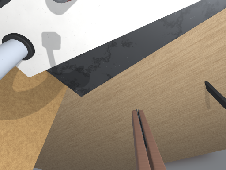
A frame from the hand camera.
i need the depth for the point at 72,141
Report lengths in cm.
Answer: The distance from the camera to the point at 72,141 is 252 centimetres.
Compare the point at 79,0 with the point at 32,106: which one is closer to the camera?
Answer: Of the point at 79,0 and the point at 32,106, nearest the camera position is the point at 79,0.
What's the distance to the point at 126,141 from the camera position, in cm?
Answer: The camera is separated from the point at 126,141 by 261 centimetres.
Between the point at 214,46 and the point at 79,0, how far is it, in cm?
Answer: The point at 79,0 and the point at 214,46 sit about 148 centimetres from each other.
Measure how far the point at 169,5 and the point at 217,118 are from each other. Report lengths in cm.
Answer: Measured in 3D, the distance from the point at 169,5 to the point at 217,118 is 259 centimetres.
